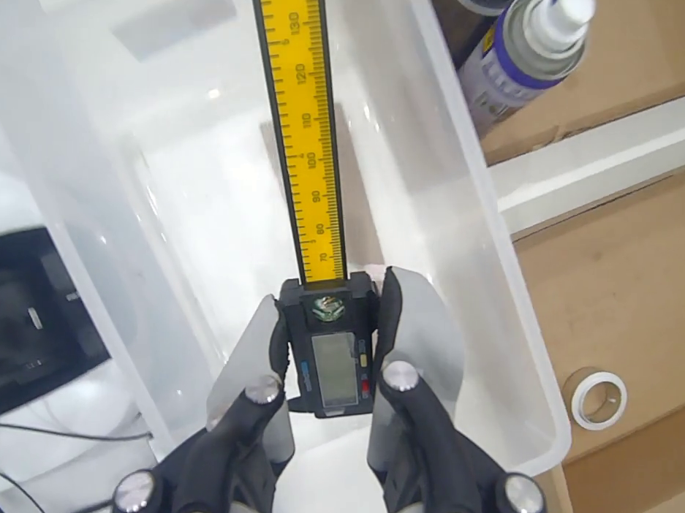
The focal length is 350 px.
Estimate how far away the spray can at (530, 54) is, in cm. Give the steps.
Physical size: about 4.1 cm
Edges: (503, 13), (552, 86)
Size in pixels = sqrt((552 - 503)^2 + (86 - 13)^2) = 88 px
Distance = focal length * physical size / size in pixels = 350 * 4.1 / 88 = 16.3 cm
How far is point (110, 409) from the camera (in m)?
0.656
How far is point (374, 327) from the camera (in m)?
0.122
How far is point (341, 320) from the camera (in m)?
0.118
